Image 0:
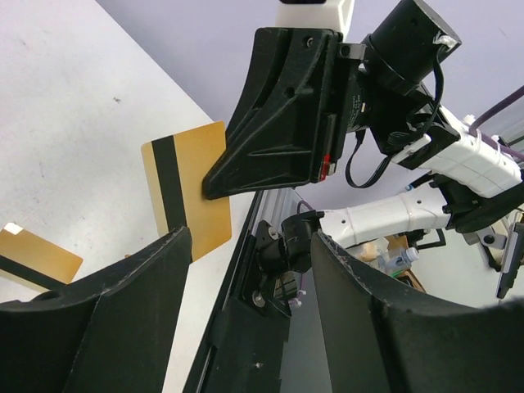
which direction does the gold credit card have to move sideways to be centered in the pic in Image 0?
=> Right
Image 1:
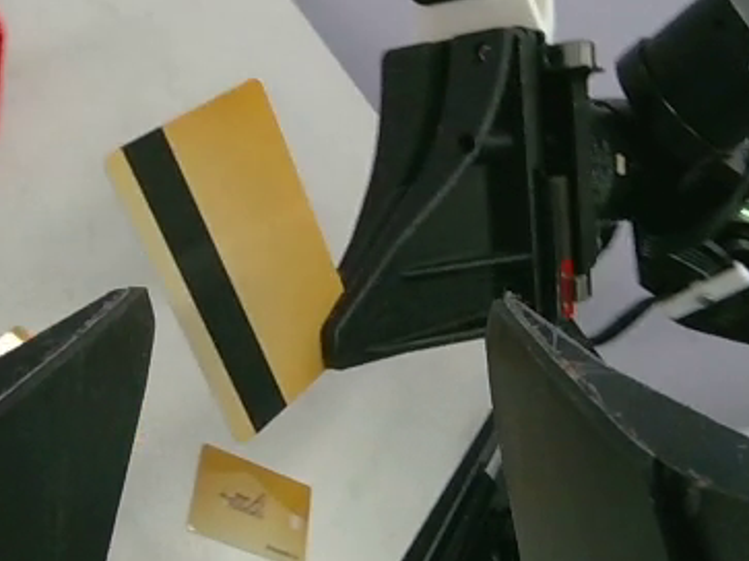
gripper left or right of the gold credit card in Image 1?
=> Right
